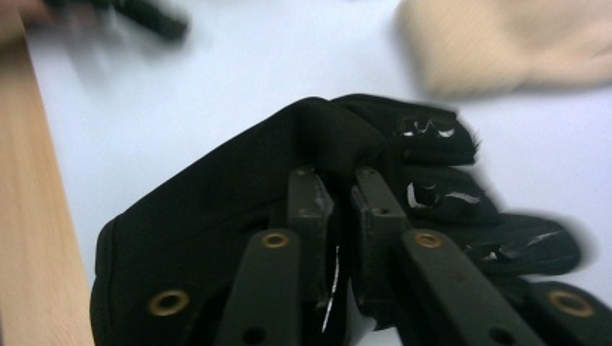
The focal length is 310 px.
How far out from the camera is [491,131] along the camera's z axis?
0.169m

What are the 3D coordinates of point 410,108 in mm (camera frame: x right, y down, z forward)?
(48, -29, 144)

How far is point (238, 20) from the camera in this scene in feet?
0.737

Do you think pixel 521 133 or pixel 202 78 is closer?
pixel 521 133

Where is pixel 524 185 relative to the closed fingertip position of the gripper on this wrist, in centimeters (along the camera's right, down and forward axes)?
(10.0, 0.0, 4.2)

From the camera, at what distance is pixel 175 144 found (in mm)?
180

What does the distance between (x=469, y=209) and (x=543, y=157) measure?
3.01 inches

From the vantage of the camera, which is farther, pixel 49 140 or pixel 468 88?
pixel 49 140

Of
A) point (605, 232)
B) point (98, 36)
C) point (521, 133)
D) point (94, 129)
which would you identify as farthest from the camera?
point (98, 36)

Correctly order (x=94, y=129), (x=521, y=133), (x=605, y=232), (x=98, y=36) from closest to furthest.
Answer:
(x=605, y=232), (x=521, y=133), (x=94, y=129), (x=98, y=36)

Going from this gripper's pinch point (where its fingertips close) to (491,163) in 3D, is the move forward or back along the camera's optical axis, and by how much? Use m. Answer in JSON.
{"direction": "forward", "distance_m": 0.048}

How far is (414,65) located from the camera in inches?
7.62

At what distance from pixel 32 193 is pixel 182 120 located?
9.7 cm

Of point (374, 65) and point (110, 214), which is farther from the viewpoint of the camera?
point (374, 65)

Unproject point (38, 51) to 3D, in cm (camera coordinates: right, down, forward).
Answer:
(-19.0, -8.7, 22.2)

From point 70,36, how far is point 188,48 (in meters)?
0.093

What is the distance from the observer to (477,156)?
0.518 ft

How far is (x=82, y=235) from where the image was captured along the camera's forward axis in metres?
0.159

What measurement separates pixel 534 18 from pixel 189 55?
210mm

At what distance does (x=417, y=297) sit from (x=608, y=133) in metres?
0.180

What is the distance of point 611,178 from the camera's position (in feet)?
0.501

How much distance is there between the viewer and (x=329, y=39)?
21.1 cm

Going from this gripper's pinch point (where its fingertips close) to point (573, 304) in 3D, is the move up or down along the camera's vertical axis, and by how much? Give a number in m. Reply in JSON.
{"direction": "down", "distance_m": 0.017}

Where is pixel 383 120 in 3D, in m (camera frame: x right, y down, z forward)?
(0.035, -0.023, 0.140)

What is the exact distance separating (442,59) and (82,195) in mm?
209

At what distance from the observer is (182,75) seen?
20.4 cm

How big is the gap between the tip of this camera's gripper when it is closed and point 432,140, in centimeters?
6.0
